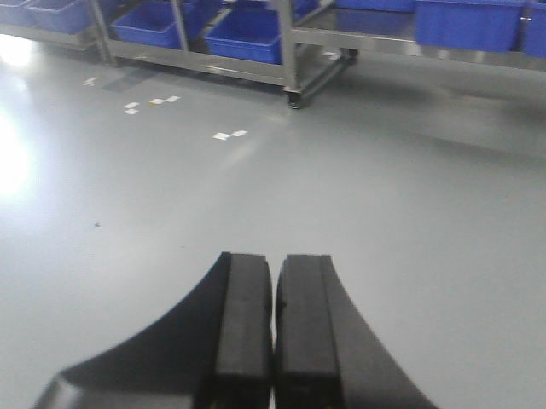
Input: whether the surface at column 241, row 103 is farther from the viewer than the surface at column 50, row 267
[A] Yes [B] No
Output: [A]
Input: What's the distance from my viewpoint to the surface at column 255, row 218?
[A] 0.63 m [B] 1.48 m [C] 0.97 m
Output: [B]
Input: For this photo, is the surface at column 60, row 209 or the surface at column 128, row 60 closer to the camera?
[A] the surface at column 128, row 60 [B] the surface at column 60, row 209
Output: [B]
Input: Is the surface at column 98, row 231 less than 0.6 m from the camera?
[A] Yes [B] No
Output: [B]
